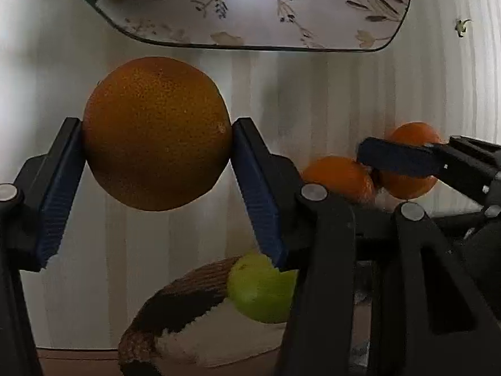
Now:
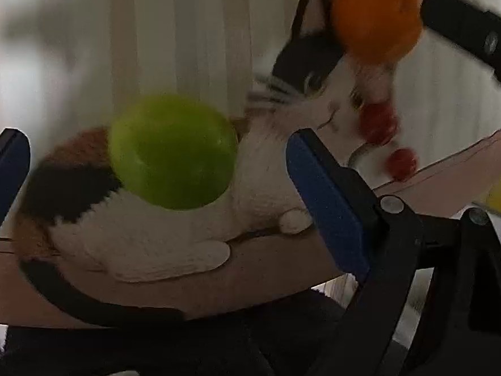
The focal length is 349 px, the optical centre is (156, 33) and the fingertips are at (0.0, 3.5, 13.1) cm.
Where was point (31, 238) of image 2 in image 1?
[136, 347]
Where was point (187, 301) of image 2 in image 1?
[252, 374]
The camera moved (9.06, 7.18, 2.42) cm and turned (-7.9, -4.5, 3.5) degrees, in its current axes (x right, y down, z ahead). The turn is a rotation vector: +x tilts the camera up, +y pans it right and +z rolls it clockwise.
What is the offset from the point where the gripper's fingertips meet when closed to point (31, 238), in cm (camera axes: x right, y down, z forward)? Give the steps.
In image 1: (136, 347)
Lens distortion: too large to triangulate
Depth by eye ~ 17.6 cm
Right of the camera ~ -7.6 cm
Down from the camera ~ 12.4 cm
Offset = (right, down, depth) - fingertips = (-7.6, 12.4, 17.6) - (0.0, 3.5, 13.1) = (-7.6, 8.9, 4.5) cm
Between the fingers? no
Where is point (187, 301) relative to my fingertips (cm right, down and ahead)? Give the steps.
In image 1: (252, 374)
Lens distortion: too large to triangulate
Depth by eye ~ 18.7 cm
Right of the camera ~ 2.1 cm
Down from the camera ~ 18.3 cm
Offset = (right, down, depth) - fingertips = (2.1, 18.3, 18.7) - (0.0, 3.5, 13.1) = (2.1, 14.8, 5.6) cm
Between the fingers? no
